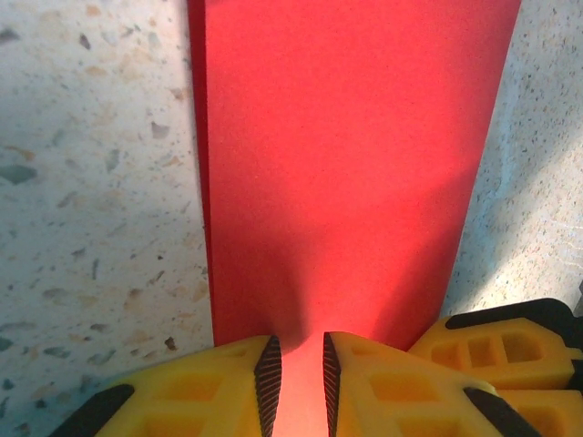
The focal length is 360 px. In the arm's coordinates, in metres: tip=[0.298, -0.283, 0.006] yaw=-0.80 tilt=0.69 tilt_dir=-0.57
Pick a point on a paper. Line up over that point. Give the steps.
Paper: at (346, 137)
Going straight down, the gripper lands at: (288, 341)
Offset right in the image ≈ 0.018 m
Offset up in the image ≈ 0.053 m
Image right, in the arm's axes = (cos(yaw), sin(yaw)) = (cos(-0.80), sin(-0.80)) = (0.697, -0.717)
Image up, in the arm's axes = (-sin(yaw), cos(yaw)) = (0.717, 0.697)
Move = offset right × image right + offset up × image up = 0.018 × (0.697, -0.717) + 0.053 × (0.717, 0.697) = (0.051, 0.024) m
Goal = tip + move = (0.298, -0.283) + (0.051, 0.024) = (0.349, -0.259) m
Distance to move = √(0.051² + 0.024²) = 0.056 m
Lined up before the move (within 0.02 m)? 0.056 ≥ 0.02, so no
